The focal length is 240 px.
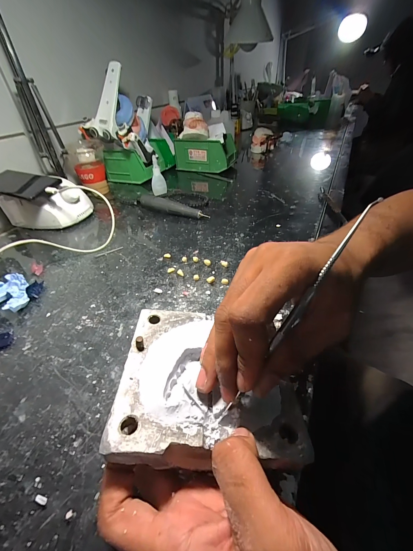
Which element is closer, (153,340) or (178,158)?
(153,340)

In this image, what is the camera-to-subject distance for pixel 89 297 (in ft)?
1.056

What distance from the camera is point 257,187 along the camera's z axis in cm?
59.1

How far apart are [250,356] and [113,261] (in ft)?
1.043

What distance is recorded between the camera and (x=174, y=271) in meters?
0.354

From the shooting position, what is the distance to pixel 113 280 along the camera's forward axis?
349 mm

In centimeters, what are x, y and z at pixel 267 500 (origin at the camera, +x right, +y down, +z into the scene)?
(2.6, 9.6, 10.2)

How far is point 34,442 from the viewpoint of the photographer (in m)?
0.192

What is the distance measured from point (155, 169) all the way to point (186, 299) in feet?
1.269

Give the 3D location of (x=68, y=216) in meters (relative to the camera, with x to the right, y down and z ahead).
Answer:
(-0.272, -0.115, 0.468)

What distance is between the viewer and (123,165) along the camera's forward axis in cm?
65.7

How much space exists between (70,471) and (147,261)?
0.858ft

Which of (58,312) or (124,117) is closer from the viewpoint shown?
(58,312)

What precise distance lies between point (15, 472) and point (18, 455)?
1.2 cm

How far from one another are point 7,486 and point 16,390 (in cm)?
7.9

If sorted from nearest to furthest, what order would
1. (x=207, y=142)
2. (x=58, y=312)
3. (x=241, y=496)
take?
(x=241, y=496)
(x=58, y=312)
(x=207, y=142)

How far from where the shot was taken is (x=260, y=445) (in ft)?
0.475

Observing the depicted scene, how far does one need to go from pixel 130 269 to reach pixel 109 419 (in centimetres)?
24.5

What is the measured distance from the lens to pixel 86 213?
502mm

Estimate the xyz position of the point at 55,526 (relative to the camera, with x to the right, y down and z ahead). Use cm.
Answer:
(-9.8, 16.3, 15.5)

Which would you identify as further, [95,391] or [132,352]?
[95,391]

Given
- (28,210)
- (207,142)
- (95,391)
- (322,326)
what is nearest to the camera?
(322,326)

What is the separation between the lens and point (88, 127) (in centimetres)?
58.4
